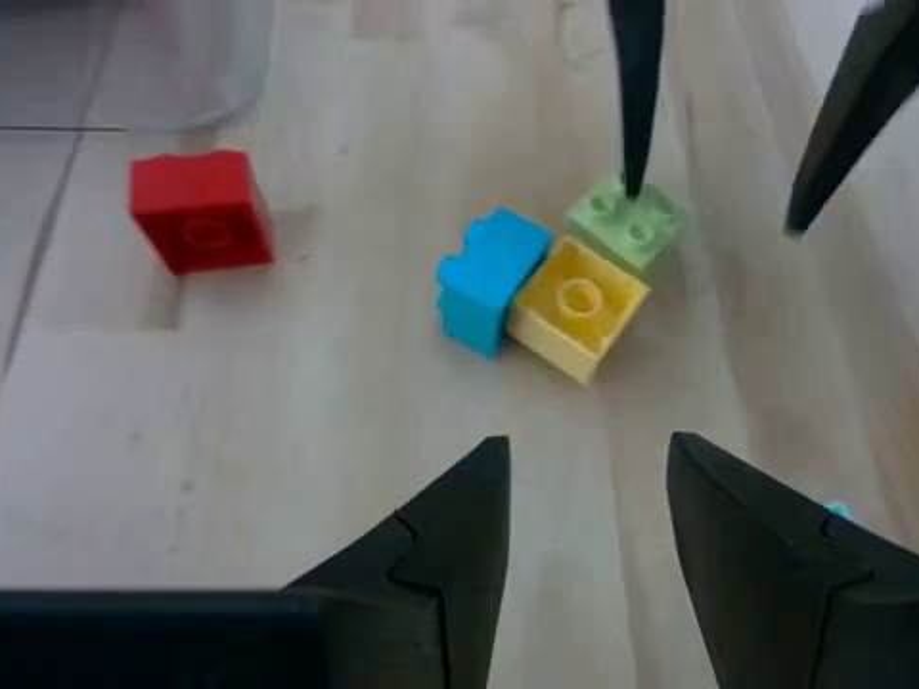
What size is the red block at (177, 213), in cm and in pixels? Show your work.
True size ≈ 3.3 cm
Edge pixels: (134, 220), (257, 203)
Size in pixels = √((257 − 134)² + (220 − 203)²) = 124 px
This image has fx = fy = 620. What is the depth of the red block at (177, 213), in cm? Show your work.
Distance from the camera = focal length × true size / size in pixels = 620 × 3.3 / 124 = 16.5 cm
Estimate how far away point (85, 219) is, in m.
0.199
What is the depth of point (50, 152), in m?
0.208
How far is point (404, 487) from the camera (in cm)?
17.8
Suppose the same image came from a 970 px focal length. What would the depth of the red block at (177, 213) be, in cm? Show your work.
Distance from the camera = focal length × true size / size in pixels = 970 × 3.3 / 124 = 25.8 cm
